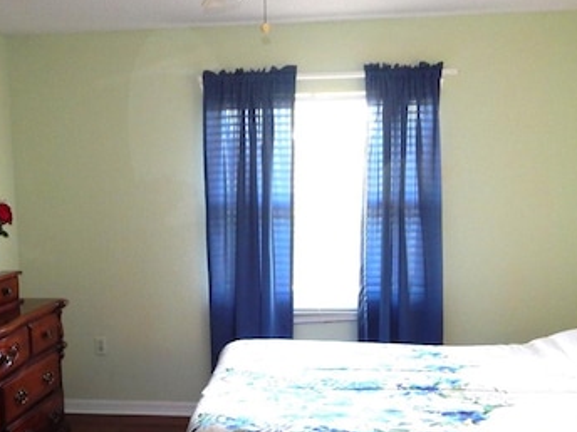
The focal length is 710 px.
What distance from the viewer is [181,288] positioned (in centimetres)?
442

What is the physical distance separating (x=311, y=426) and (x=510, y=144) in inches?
100

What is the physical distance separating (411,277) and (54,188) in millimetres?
2287

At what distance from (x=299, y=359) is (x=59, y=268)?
1.98 meters

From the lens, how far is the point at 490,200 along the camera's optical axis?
433 cm

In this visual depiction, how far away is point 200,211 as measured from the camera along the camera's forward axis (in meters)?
4.41

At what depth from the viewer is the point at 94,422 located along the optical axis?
4.29 m

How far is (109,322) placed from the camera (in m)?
4.46

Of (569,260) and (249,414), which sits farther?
(569,260)

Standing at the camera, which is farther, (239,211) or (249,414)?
(239,211)

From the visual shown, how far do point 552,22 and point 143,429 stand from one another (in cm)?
335

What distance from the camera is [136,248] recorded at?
444cm

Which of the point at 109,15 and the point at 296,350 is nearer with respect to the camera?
the point at 296,350

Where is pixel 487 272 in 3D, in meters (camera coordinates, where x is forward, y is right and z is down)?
(4.35, 1.18, 0.34)

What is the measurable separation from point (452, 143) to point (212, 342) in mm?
1865

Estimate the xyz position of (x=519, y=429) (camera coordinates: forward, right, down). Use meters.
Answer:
(2.39, 0.77, 0.72)

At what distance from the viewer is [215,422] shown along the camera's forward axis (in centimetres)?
240

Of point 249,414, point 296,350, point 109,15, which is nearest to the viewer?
point 249,414

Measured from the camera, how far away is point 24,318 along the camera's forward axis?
10.6 ft

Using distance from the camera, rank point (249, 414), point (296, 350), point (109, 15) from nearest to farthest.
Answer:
point (249, 414)
point (296, 350)
point (109, 15)

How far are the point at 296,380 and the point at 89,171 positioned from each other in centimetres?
220

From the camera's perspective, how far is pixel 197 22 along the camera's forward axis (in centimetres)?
425

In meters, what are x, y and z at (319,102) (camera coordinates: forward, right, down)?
(4.40, 0.18, -0.67)
